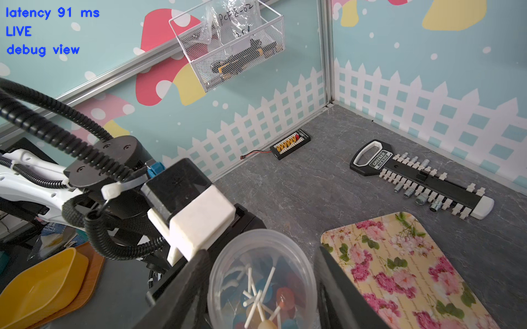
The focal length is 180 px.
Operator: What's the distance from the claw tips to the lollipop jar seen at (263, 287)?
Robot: 1.2 cm.
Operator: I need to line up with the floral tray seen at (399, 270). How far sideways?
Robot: Right by 28.2 cm.
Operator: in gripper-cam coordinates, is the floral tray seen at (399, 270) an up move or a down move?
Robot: Down.
